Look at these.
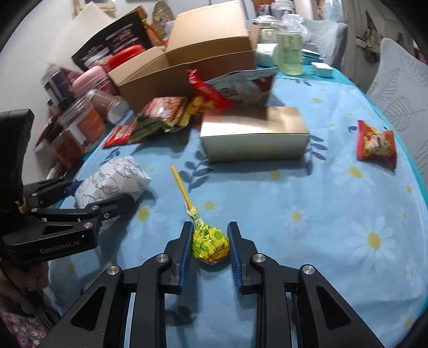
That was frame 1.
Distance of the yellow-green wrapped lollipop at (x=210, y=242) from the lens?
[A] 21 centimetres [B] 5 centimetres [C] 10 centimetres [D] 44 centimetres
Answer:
C
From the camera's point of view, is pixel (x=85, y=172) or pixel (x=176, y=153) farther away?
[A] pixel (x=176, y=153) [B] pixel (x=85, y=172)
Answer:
B
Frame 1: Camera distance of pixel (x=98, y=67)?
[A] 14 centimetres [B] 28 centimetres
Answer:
B
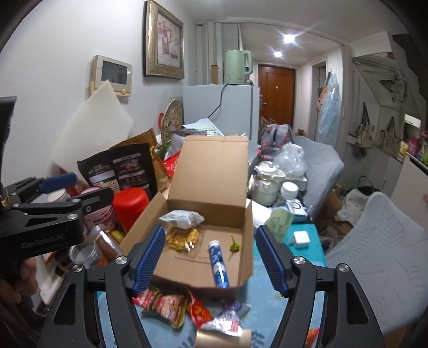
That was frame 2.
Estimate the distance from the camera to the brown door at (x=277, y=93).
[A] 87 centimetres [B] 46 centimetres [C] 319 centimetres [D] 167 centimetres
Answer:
C
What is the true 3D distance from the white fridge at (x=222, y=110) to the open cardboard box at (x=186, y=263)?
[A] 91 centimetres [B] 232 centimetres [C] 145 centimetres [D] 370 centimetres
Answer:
A
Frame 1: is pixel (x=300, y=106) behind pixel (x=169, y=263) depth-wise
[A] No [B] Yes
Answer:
B
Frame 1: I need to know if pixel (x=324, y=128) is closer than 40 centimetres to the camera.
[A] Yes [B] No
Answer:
A
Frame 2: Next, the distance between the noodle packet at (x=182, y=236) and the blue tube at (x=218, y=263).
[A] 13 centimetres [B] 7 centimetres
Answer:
A
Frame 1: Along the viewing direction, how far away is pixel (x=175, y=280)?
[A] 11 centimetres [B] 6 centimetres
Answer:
B
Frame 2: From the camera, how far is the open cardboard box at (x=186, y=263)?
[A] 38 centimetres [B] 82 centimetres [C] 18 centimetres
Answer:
A
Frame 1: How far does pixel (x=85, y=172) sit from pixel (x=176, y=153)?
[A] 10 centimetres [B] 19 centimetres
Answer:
B
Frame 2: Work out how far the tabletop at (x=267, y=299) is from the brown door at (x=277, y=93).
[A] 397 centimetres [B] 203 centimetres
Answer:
A
